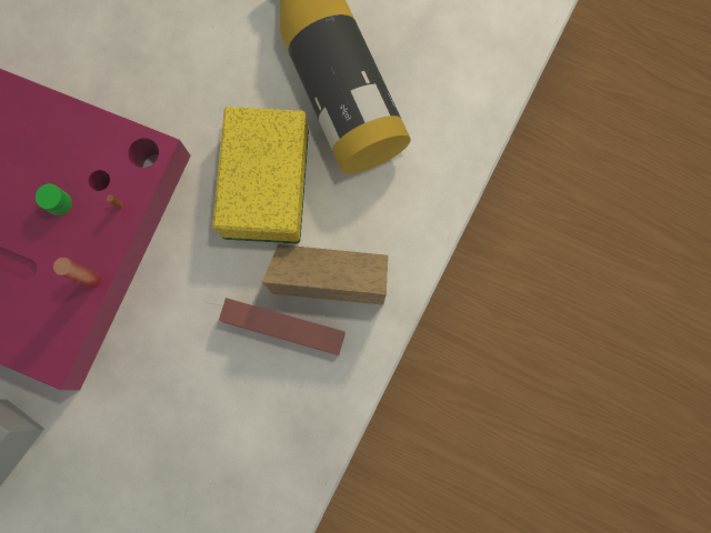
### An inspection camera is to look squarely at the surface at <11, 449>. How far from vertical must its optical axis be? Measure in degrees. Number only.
90

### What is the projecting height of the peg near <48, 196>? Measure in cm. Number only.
2

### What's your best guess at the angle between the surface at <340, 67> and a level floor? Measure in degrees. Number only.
3

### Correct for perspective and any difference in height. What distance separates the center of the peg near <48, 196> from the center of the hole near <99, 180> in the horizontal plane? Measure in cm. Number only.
3

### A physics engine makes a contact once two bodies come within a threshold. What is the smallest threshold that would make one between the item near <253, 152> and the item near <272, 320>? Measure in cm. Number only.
4

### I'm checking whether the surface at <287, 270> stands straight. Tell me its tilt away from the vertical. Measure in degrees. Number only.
34

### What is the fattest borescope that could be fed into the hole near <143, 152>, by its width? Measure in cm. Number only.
2

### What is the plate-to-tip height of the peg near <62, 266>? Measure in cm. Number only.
5

